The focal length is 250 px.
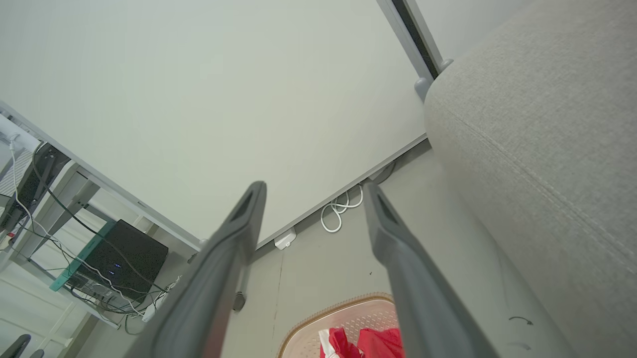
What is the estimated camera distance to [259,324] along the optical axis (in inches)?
31.04

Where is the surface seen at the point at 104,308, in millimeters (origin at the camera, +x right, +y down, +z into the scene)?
(-1350, 832, 1476)

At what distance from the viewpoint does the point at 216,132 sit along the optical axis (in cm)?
72.0

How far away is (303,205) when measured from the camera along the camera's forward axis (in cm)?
88.9

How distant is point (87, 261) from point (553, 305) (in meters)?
1.995

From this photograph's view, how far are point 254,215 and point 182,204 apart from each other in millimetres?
895

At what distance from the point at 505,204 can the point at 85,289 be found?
81.29 inches

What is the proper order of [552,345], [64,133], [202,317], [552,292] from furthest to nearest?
[64,133], [552,345], [552,292], [202,317]

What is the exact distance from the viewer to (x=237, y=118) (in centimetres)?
70.1

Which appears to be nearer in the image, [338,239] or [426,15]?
[426,15]

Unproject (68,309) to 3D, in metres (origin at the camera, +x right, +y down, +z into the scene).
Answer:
(-2.193, 1.166, 2.009)

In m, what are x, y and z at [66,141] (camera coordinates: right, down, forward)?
(-0.761, -0.110, 0.705)

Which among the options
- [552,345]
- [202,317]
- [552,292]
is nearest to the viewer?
[202,317]

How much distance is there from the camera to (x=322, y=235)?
87.8 cm

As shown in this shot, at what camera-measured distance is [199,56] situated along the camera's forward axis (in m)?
0.609

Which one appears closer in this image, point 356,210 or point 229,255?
point 229,255

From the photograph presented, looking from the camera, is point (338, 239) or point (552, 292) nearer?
point (552, 292)

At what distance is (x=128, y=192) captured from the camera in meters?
0.815

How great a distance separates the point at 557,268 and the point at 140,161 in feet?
3.119

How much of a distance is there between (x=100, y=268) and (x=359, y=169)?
168.2 cm

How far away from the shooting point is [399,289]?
68mm

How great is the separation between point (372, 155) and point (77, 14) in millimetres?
858

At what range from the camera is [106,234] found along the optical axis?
1.586 m
